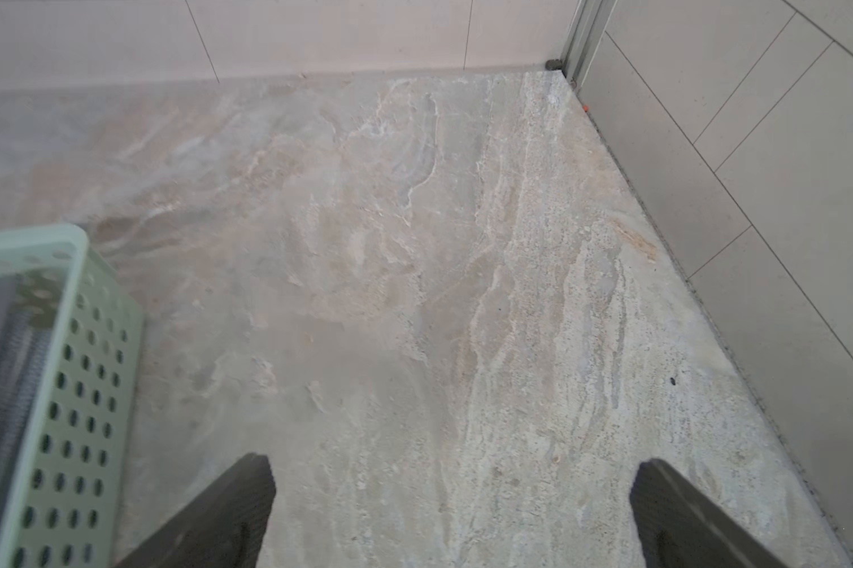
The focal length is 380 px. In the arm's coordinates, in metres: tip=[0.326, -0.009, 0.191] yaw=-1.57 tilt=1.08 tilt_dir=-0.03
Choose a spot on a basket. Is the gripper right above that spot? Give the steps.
Basket: pixel (55, 536)
Going straight down, the gripper lands at: (436, 507)
Offset right in the image ≈ -0.186 m
Offset up in the image ≈ -0.017 m
Image right, in the arm's axes = (cos(yaw), sin(yaw)) = (cos(-1.57), sin(-1.57)) = (0.001, -1.000)
Image up, in the arm's axes = (-sin(yaw), cos(yaw)) = (1.000, 0.001)
Move = offset right · image right + offset up · image up = -0.186 · (0.001, -1.000) + (-0.017) · (1.000, 0.001) = (-0.017, 0.186) m
New position = tip + move = (0.326, -0.009) + (-0.017, 0.186) = (0.309, 0.177) m
Distance to move = √((-0.017)² + 0.186²) = 0.187 m
Lined up (within 0.02 m)? 0.187 ≥ 0.02, so no
